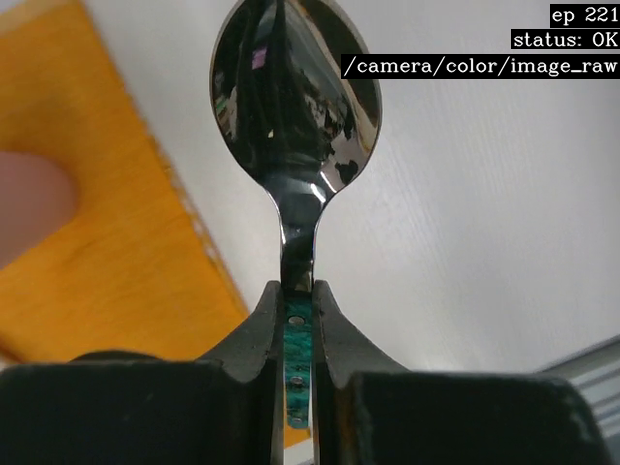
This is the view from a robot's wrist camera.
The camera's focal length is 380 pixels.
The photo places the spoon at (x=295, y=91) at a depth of 11 centimetres.
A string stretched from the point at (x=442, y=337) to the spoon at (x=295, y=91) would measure 31 centimetres.
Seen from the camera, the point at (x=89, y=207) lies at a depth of 29 centimetres.
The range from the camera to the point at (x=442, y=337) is 35 centimetres.
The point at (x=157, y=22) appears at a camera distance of 26 centimetres.
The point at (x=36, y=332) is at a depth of 31 centimetres.
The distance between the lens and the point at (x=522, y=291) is 35 centimetres.
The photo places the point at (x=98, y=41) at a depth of 26 centimetres.
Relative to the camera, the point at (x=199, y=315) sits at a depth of 32 centimetres.
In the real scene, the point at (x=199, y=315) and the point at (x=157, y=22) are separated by 22 centimetres, point to point.
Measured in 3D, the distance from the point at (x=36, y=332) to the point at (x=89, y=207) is 12 centimetres.
